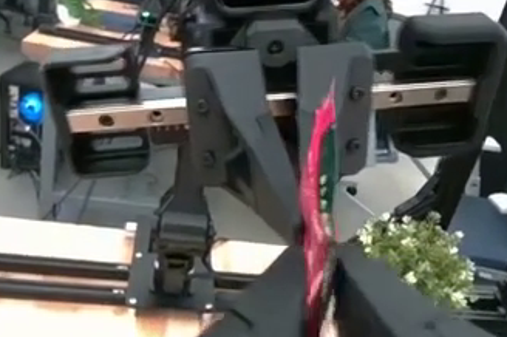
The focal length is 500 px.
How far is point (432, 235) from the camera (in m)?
0.663
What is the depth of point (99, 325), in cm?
67.2
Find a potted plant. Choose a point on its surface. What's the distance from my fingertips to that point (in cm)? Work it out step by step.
Where the fingertips would meet: at (323, 270), depth ~ 11.0 cm
Potted plant: at (408, 241), depth ~ 64.1 cm
Forward = object depth - fingertip depth = 64.1 - 11.0 = 53.1 cm
Right of the fingertips ~ 15.9 cm
Down from the fingertips ~ 5.7 cm
Total distance = sqrt(forward**2 + right**2 + down**2) = sqrt(53.1**2 + 15.9**2 + 5.7**2) = 55.7 cm
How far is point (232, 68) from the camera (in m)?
0.185
